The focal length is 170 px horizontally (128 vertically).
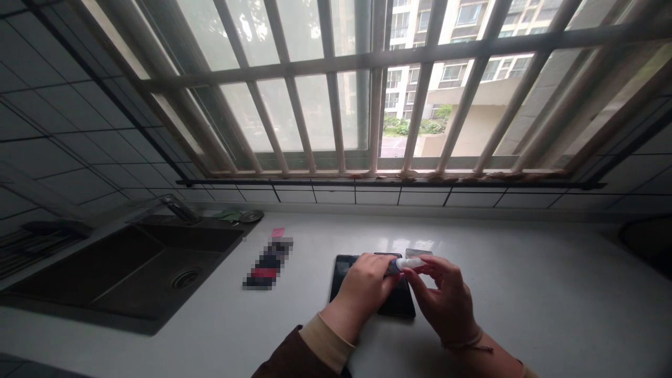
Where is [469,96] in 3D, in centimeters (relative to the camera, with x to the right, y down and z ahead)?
(28.2, -27.5, 37.0)

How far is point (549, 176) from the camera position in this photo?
0.469 meters

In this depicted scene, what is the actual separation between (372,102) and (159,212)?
834 millimetres

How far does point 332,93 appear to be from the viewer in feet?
1.334

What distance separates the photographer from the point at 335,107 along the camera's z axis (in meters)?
0.423

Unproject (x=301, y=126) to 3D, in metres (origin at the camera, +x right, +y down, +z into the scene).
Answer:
(-0.111, -0.235, 0.470)

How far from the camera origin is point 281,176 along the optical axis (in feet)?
1.965

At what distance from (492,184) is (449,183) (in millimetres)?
119

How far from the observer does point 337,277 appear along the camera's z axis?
1.375 feet

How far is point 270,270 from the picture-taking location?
1.382ft

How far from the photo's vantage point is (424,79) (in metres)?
0.368

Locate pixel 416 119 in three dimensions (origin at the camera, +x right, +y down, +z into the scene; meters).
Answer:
(0.186, -0.231, 0.414)

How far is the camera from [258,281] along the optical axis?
1.347 feet

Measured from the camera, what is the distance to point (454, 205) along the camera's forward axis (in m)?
0.579
